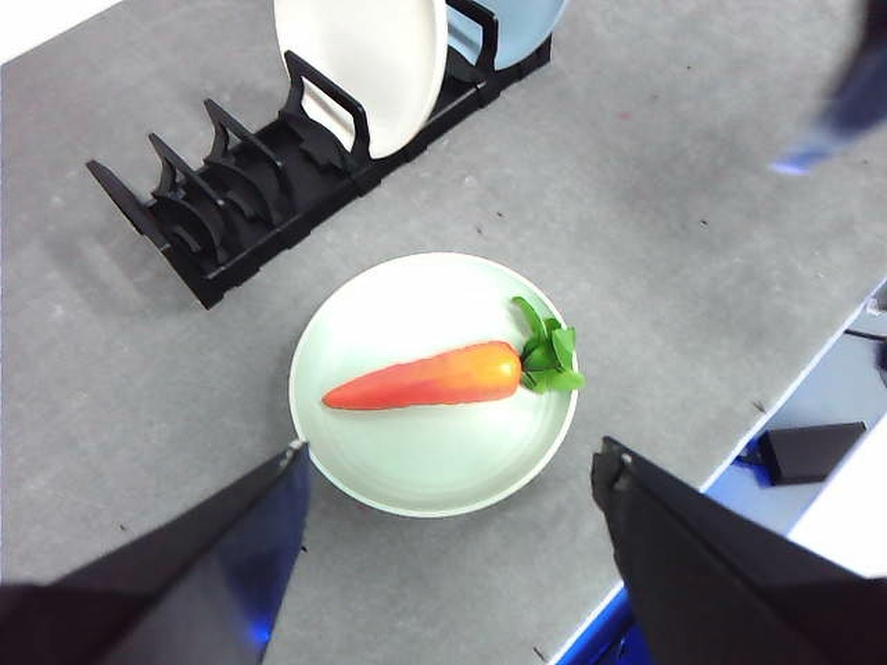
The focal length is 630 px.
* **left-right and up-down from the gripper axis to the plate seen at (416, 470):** Left 25 mm; down 164 mm
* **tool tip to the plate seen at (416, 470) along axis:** 252 mm
